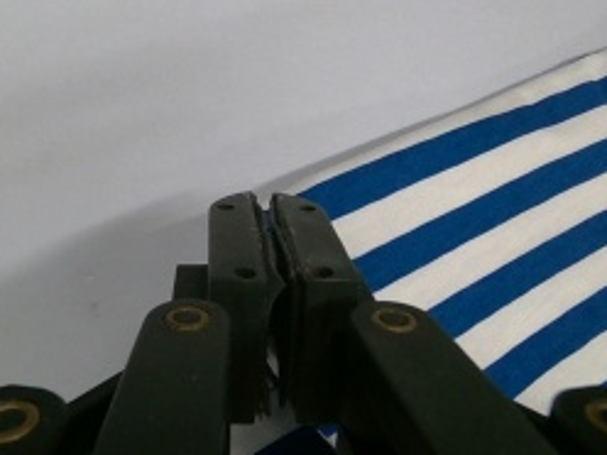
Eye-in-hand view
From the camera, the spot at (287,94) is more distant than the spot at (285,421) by 0.045 meters.
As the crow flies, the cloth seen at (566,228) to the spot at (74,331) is 0.139 meters.
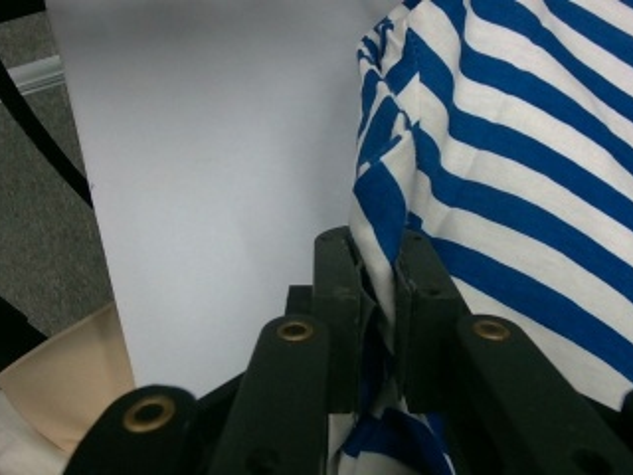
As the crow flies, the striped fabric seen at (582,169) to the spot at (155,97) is 0.158 meters.
